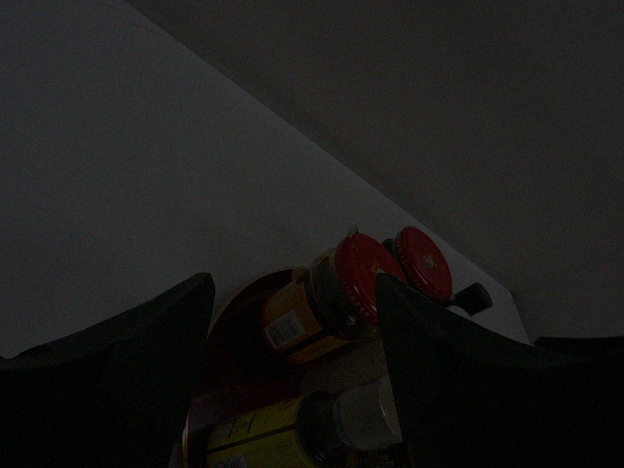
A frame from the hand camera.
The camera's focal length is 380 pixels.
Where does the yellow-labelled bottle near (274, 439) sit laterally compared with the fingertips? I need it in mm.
Probably 11 millimetres left.

